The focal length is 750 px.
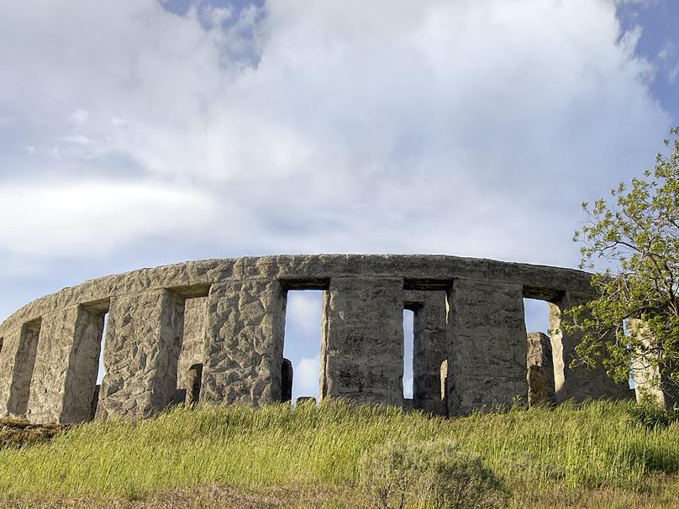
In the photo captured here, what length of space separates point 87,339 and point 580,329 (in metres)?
10.8

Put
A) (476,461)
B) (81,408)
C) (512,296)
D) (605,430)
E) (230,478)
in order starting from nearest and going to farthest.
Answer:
(476,461), (230,478), (605,430), (512,296), (81,408)

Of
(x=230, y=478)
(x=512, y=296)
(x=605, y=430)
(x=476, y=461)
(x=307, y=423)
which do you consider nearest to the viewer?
(x=476, y=461)

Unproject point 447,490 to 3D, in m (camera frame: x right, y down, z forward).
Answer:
(0.84, 1.83, 5.67)

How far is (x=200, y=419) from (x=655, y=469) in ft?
23.6

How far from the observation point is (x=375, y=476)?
6313 millimetres

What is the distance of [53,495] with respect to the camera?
7676mm

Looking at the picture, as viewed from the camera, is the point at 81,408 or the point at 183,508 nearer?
the point at 183,508

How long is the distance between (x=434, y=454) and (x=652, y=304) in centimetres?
712

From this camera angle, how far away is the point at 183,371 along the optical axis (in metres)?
15.0

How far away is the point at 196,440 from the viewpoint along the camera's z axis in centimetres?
1138

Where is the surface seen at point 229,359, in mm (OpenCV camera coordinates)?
(-2074, 2056, 14592)

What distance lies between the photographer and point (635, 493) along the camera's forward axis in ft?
23.1

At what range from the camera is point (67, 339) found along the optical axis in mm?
17194

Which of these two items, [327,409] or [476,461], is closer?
[476,461]

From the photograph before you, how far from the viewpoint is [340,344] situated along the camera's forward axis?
1409 cm

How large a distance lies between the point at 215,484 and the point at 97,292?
395 inches

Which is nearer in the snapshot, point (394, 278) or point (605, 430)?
point (605, 430)

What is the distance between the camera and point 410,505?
5.78m

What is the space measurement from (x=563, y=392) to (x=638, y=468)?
6100 millimetres

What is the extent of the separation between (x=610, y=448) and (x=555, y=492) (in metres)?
2.03

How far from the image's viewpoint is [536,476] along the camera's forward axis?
25.8 feet

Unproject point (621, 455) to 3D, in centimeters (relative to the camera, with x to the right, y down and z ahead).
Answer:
(326, 234, 832)
